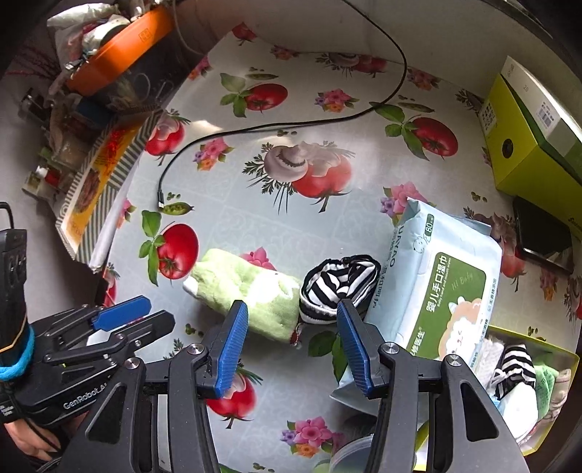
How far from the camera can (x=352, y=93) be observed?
25.6 centimetres

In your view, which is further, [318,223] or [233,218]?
[233,218]

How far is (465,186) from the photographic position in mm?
194

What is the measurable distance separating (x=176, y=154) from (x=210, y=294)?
225 mm

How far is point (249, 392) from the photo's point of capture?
18.7 cm

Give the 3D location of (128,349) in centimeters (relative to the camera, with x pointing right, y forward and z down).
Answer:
(-10.3, 10.4, 6.5)

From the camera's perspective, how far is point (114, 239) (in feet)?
0.879

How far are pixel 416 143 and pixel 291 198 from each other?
0.170m

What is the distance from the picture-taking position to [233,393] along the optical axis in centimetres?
18.9

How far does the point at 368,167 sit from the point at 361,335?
19.1cm

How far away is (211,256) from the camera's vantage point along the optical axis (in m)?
0.193

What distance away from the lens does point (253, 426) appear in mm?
175

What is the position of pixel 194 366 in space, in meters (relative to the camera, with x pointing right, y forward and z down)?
(-0.035, 0.068, 0.044)

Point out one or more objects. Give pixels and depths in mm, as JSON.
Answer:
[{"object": "green towel", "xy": [243, 291], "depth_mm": 178}]

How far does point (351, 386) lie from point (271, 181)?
21.3cm

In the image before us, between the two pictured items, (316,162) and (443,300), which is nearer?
(443,300)

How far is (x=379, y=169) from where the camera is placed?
21.9 cm

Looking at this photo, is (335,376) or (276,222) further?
(276,222)
